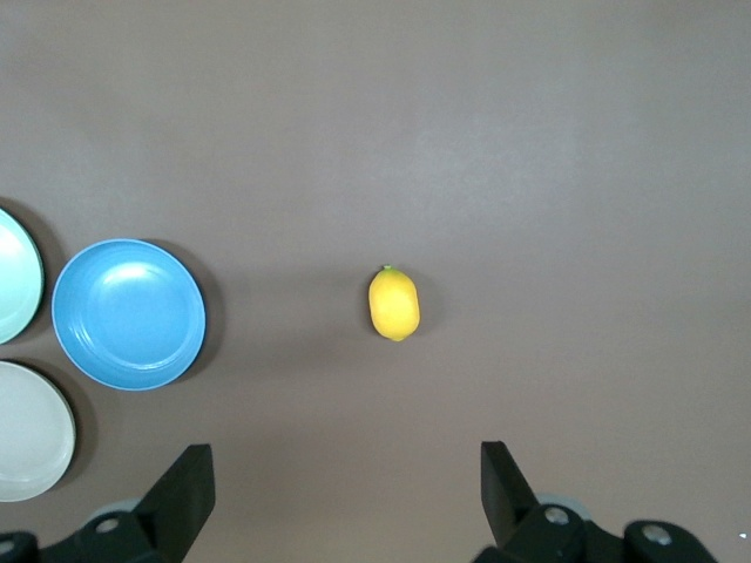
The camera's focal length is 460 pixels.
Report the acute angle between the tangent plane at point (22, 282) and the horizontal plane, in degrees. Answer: 2
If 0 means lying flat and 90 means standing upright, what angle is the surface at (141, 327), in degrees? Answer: 1
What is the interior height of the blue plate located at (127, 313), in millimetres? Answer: 16
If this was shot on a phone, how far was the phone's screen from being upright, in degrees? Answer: 82
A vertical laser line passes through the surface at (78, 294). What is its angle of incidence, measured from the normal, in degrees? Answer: 22
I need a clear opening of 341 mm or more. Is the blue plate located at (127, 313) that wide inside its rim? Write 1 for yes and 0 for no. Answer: 0
